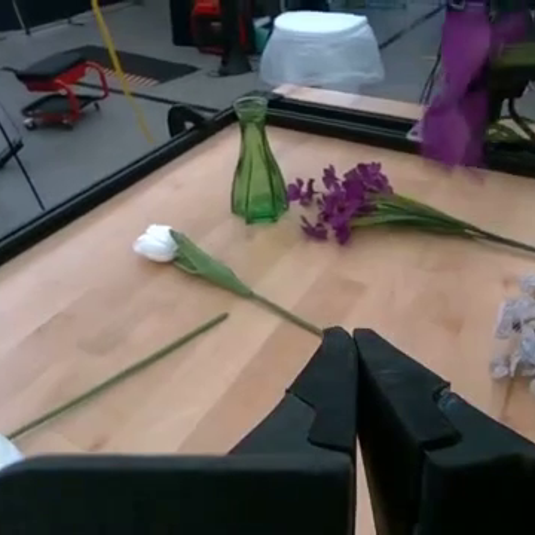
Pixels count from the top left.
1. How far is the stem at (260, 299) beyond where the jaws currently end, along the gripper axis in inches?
12.4 inches
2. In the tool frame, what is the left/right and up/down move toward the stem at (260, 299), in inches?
left by 2.0 inches, down by 4.7 inches
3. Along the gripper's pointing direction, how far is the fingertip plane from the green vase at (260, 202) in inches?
17.1 inches
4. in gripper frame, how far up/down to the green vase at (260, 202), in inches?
down by 2.2 inches
